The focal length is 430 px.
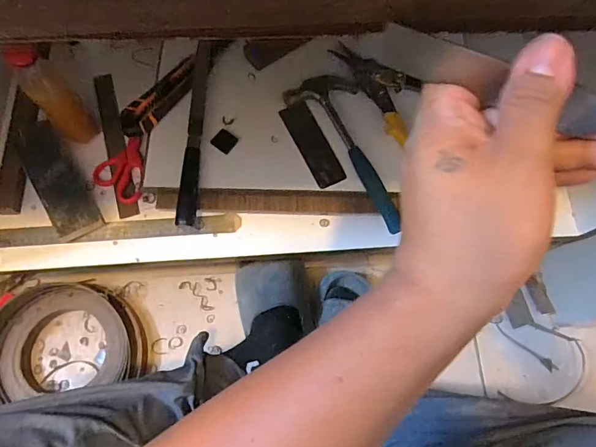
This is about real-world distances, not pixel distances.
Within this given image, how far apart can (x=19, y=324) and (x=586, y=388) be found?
918 mm

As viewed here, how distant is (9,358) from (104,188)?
31.3cm

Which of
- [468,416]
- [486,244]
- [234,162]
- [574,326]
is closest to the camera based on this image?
[486,244]

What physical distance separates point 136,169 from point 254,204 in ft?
0.597

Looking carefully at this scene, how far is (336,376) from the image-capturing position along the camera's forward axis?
0.188 metres

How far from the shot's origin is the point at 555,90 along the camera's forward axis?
0.580 feet

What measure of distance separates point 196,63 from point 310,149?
213 mm

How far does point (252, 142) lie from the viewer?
606mm

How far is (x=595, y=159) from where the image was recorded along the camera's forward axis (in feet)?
0.683

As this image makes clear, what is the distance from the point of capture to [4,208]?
23.63 inches

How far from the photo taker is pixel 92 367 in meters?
0.688

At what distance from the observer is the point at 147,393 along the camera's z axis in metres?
0.483

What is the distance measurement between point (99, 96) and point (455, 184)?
0.641 meters

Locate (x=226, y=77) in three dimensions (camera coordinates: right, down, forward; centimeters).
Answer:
(-10.6, -21.6, 63.2)

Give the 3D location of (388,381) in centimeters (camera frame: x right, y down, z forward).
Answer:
(3.9, 6.8, 18.4)

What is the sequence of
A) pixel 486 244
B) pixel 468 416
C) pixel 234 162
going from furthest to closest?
pixel 234 162
pixel 468 416
pixel 486 244

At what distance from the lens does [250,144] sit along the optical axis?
604mm

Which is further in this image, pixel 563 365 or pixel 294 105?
pixel 563 365

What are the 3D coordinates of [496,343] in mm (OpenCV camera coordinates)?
(325, 196, 699)

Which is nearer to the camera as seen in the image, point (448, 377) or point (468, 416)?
point (468, 416)

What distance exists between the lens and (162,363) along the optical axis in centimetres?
69.1

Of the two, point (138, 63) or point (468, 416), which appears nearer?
point (468, 416)

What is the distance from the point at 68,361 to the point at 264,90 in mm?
530
